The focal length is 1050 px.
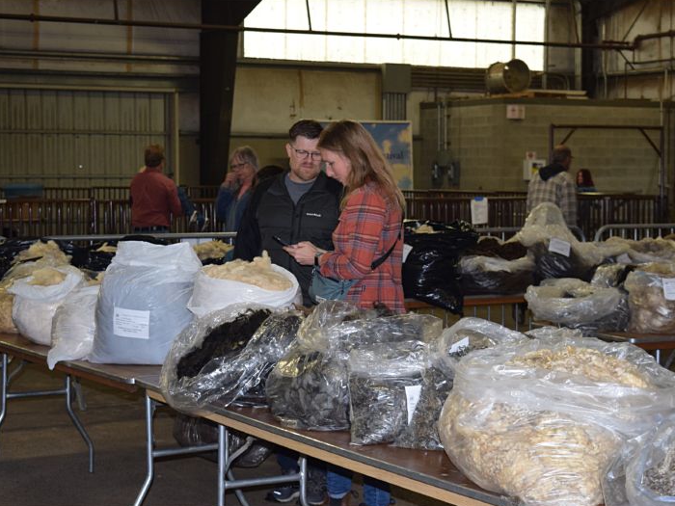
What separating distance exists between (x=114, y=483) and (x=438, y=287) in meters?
2.02

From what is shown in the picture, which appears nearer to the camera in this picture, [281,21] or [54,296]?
[54,296]

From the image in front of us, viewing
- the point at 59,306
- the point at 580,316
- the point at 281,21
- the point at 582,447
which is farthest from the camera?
the point at 281,21

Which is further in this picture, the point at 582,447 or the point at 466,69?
the point at 466,69

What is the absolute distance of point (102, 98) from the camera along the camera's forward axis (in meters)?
14.9

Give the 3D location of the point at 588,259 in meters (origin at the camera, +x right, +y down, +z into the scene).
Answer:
(1.43, 0.04, 5.98)

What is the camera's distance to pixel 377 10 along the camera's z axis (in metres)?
16.2

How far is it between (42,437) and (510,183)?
1021cm

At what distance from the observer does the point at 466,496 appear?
2152 millimetres

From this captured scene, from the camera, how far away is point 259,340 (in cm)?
290

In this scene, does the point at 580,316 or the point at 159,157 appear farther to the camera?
the point at 159,157

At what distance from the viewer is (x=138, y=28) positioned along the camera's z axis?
14788 mm

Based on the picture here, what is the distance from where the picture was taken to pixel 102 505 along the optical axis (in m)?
4.39

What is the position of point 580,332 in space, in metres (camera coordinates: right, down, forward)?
(0.60, 0.20, 2.60)

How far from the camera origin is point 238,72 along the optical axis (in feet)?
50.5

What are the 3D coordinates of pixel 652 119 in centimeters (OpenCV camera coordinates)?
(471, -199, 1575)

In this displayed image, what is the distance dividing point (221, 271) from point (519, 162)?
1190cm

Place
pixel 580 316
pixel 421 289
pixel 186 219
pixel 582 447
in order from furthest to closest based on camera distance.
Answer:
1. pixel 186 219
2. pixel 421 289
3. pixel 580 316
4. pixel 582 447

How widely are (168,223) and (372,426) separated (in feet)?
20.1

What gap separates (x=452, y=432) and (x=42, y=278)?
2.40 metres

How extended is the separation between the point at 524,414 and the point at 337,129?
5.46 ft

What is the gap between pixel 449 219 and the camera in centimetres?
1080

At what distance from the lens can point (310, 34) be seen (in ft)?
46.7
